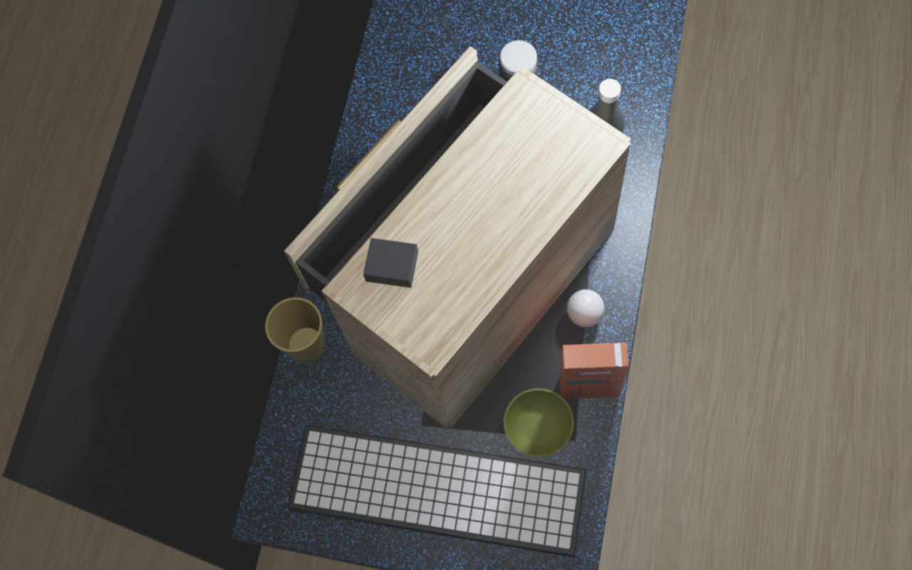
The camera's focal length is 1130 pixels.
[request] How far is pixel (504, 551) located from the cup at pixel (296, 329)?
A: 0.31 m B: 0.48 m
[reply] B
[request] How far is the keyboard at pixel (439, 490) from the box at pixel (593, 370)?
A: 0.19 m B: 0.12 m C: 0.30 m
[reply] C
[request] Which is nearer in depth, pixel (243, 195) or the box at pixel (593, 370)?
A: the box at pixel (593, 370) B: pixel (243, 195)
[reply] A
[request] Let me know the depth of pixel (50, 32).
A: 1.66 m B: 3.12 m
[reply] B
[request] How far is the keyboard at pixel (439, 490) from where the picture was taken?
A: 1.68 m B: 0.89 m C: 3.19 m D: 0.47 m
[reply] A
